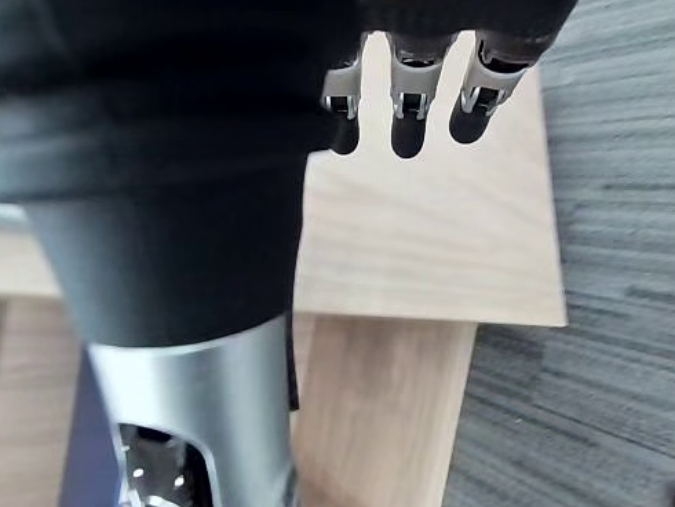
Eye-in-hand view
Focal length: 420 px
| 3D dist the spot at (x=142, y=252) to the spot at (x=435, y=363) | 690mm |
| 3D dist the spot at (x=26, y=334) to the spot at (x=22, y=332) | 5mm |
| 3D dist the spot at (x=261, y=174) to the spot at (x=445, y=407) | 722mm |
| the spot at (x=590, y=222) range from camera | 619mm |
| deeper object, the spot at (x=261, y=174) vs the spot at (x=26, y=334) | the spot at (x=26, y=334) |
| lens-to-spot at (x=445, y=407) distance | 703mm |
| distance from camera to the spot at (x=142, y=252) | 68mm |
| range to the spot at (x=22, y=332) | 577mm |
